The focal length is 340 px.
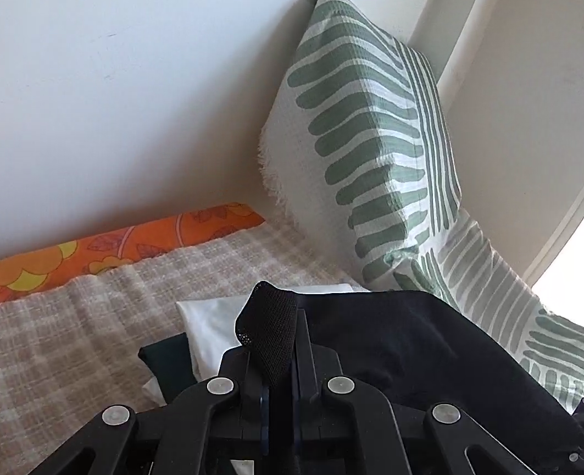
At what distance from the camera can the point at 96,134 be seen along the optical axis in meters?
0.364

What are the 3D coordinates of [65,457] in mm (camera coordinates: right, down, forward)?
(-48, 48, 48)

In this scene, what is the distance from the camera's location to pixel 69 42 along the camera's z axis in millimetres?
262

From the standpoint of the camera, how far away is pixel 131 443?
5.9cm

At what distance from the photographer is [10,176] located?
11.42 inches

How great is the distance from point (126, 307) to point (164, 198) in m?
0.260

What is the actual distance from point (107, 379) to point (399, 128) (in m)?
0.579

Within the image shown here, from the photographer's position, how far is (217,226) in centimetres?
49.6

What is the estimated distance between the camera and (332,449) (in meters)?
0.066

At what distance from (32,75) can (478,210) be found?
52.30 inches

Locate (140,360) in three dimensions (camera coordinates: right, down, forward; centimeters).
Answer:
(-13.5, 11.1, 26.6)

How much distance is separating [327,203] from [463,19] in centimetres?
78.7

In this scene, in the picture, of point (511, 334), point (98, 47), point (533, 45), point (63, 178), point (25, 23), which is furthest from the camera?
point (533, 45)

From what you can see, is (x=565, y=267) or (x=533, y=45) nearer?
(x=533, y=45)

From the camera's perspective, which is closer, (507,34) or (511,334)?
(511,334)

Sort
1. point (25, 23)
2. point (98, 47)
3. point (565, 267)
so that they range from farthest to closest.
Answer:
point (565, 267) → point (98, 47) → point (25, 23)

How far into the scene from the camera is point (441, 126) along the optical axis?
0.831 m

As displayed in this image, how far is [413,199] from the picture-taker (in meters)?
0.612

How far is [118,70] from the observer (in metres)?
0.335

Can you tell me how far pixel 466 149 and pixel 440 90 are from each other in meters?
0.287

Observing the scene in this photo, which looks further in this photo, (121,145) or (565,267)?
(565,267)

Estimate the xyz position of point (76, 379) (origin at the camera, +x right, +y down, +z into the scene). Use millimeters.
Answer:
(-179, 121, 221)

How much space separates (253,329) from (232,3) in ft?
1.521
